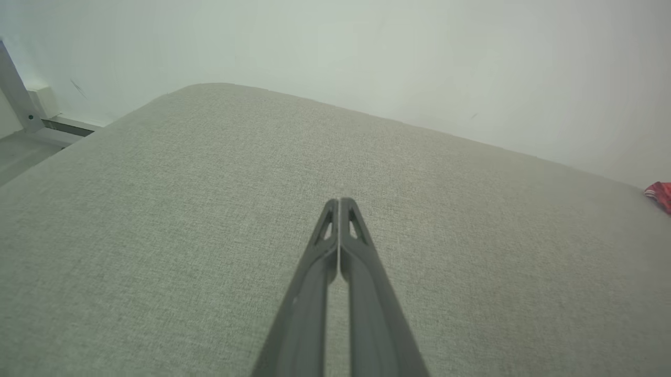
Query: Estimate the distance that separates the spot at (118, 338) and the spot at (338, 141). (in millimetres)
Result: 285 millimetres
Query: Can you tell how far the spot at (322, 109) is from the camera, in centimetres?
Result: 42.9 centimetres
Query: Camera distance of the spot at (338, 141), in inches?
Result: 13.4 inches
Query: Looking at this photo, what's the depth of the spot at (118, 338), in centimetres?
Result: 14.2 centimetres
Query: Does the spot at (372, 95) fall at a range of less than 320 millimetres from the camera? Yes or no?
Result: no
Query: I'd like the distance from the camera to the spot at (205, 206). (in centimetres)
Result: 22.2 centimetres
